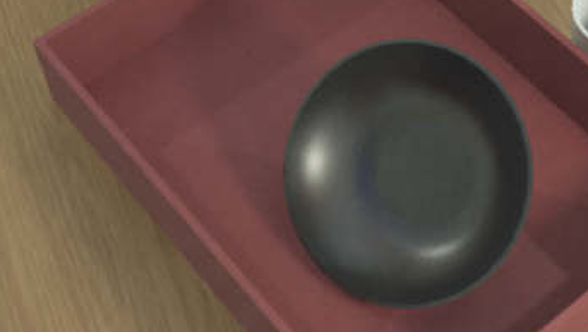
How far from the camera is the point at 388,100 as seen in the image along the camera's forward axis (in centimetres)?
87.2

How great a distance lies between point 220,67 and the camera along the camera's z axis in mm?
961

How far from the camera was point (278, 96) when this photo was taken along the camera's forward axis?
94.5 cm

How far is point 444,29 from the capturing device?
0.973 metres

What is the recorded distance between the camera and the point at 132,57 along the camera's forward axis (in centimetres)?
96.9

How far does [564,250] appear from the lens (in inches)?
34.18

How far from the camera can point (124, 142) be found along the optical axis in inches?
33.15

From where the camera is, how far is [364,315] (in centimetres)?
84.8

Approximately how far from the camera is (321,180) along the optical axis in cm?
88.3
